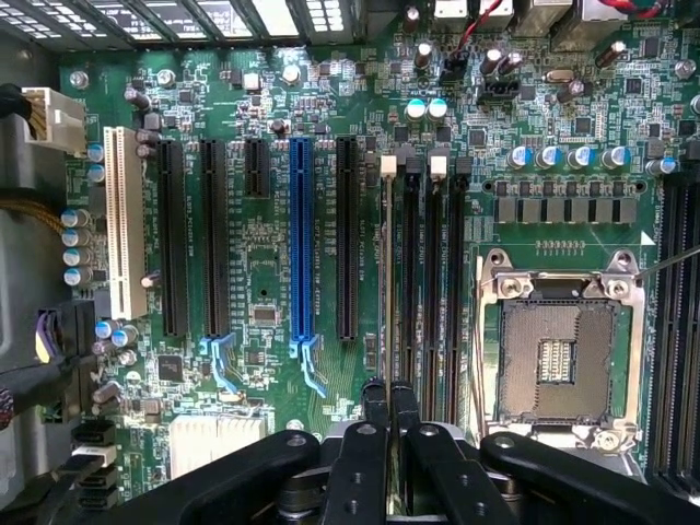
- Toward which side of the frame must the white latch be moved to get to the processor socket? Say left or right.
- Right
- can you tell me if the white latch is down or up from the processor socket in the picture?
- Up
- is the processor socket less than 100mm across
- Yes
